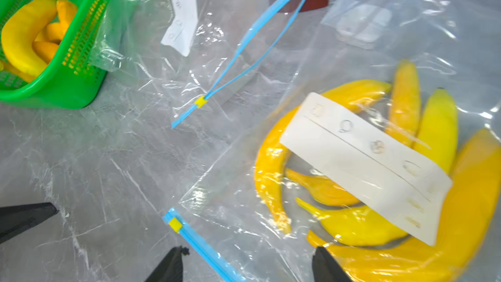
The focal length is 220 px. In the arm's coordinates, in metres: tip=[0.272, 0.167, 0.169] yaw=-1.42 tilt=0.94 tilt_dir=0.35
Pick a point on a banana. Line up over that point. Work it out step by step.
Banana: pixel (356, 94)
Spot straight below the gripper: (290, 251)
Error right in the image ≈ 0.086 m
Error up in the image ≈ 0.144 m
Image right, in the arm's axes = (cos(yaw), sin(yaw)) = (cos(-1.42), sin(-1.42)) = (0.150, -0.989)
Image up, in the arm's axes = (-sin(yaw), cos(yaw)) = (0.989, 0.150)
Move = error right · image right + error up · image up = 0.086 · (0.150, -0.989) + 0.144 · (0.989, 0.150) = (0.155, -0.063) m
New position = tip + move = (0.272, 0.167) + (0.155, -0.063) = (0.427, 0.104) m
Distance to move = √(0.155² + (-0.063)²) = 0.167 m
Already lined up (within 0.02 m)? 0.167 ≥ 0.02, so no
